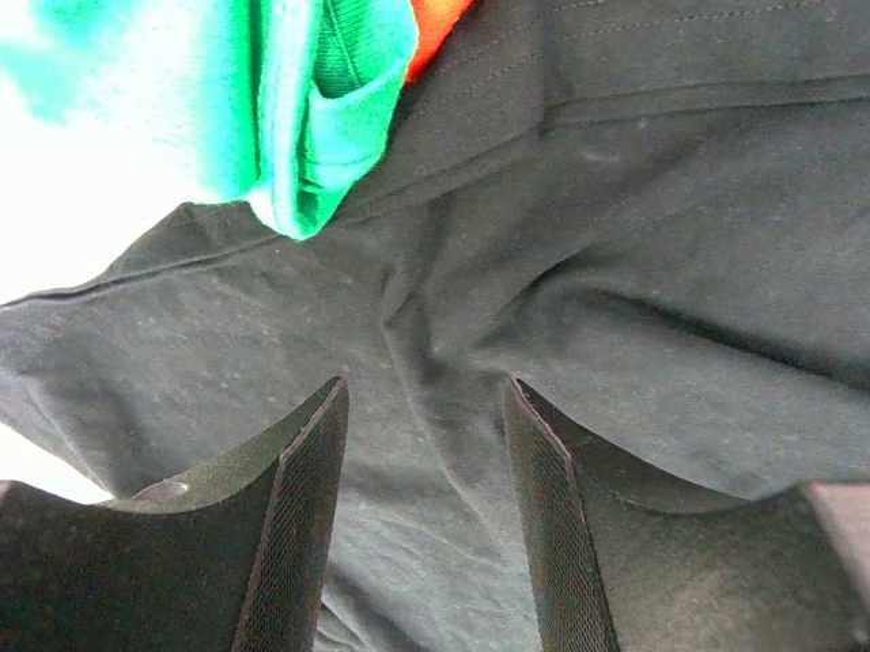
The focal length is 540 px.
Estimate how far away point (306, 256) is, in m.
0.173
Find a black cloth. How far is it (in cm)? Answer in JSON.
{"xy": [612, 213], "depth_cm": 14.5}
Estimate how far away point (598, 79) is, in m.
0.130
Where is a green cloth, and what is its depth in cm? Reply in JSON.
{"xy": [261, 101], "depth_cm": 11.5}
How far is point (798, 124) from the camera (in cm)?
12.4
